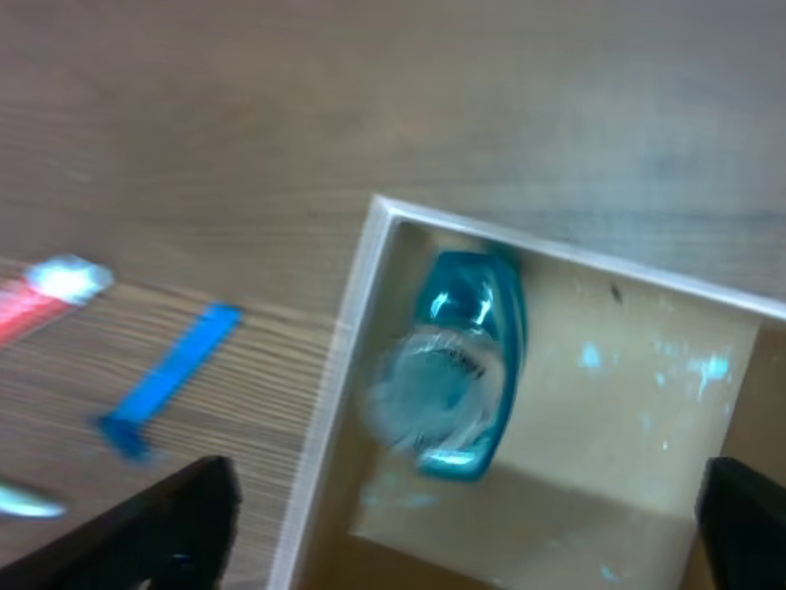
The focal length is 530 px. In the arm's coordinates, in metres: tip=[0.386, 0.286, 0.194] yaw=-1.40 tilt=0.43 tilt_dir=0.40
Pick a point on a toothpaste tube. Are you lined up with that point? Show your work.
Toothpaste tube: pixel (59, 284)
Going straight down, the gripper lands at: (481, 413)
Offset right in the image ≈ -0.264 m
Offset up in the image ≈ 0.035 m
Image right, in the arm's axes = (cos(yaw), sin(yaw)) = (cos(-1.40), sin(-1.40)) = (0.170, -0.985)
Image up, in the arm's axes = (-sin(yaw), cos(yaw)) = (0.985, 0.170)
Move = offset right × image right + offset up × image up = -0.264 × (0.170, -0.985) + 0.035 × (0.985, 0.170) = (-0.010, 0.266) m
New position = tip + move = (0.386, 0.286) + (-0.010, 0.266) = (0.376, 0.552) m
Length of the move = √((-0.010)² + 0.266²) = 0.266 m
Lined up (within 0.02 m)? 0.266 ≥ 0.02, so no
